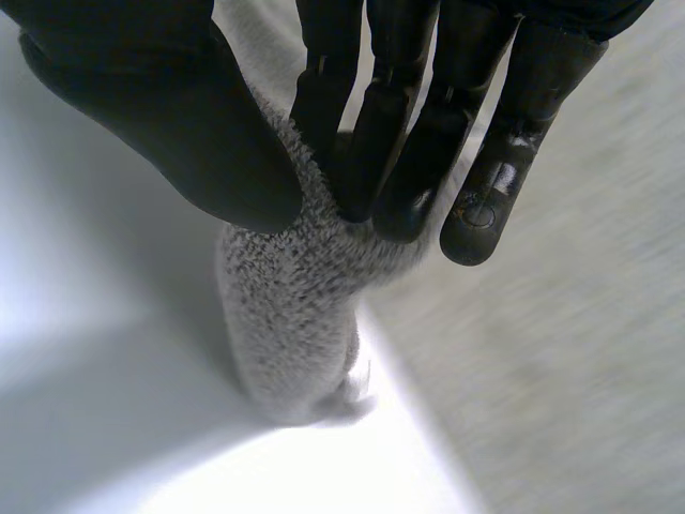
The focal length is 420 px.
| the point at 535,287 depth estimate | 557mm. |
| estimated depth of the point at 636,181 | 514mm. |
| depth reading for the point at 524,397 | 564mm. |
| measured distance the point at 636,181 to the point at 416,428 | 419mm. |
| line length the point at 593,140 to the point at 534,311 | 230mm. |
